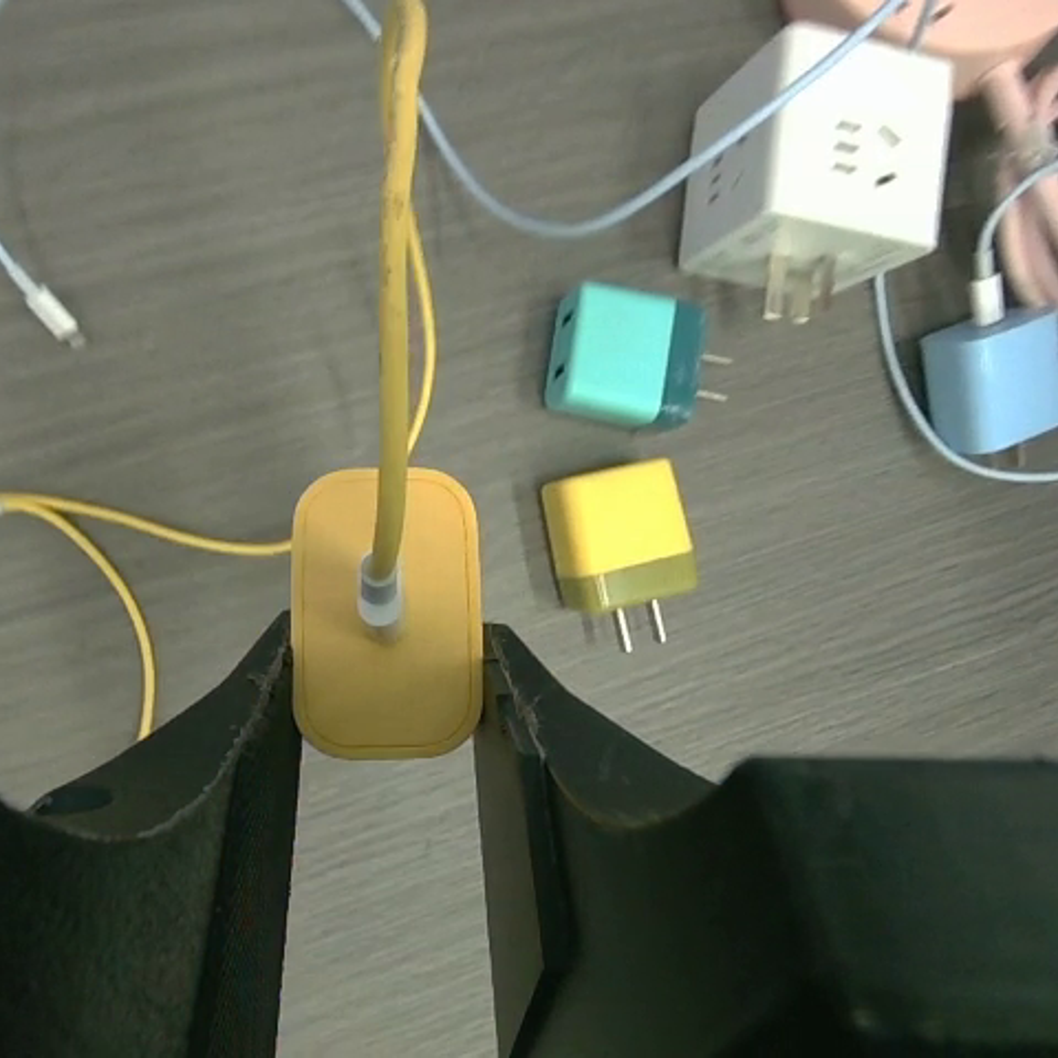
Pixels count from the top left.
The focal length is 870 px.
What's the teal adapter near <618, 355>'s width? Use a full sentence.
The breadth of the teal adapter near <618, 355> is about 5 cm.
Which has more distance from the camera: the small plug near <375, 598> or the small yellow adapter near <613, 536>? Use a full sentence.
From the camera's viewpoint, the farther of the small yellow adapter near <613, 536> and the small plug near <375, 598> is the small yellow adapter.
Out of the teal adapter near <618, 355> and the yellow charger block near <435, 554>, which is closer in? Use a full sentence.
Comparing the teal adapter near <618, 355> with the yellow charger block near <435, 554>, the nearer to the camera is the yellow charger block.
